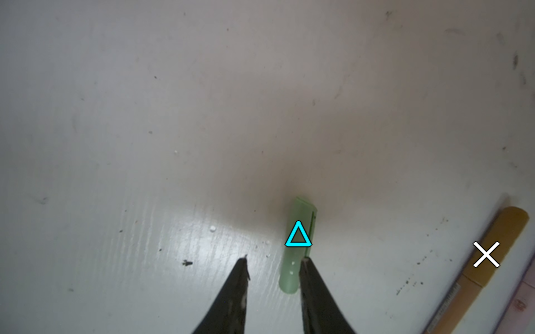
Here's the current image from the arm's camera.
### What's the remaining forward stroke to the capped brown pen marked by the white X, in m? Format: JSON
{"result_m": 0.03}

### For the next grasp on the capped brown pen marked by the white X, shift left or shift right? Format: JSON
{"result": "right"}

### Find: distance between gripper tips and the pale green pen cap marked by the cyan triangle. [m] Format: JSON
{"result_m": 0.03}

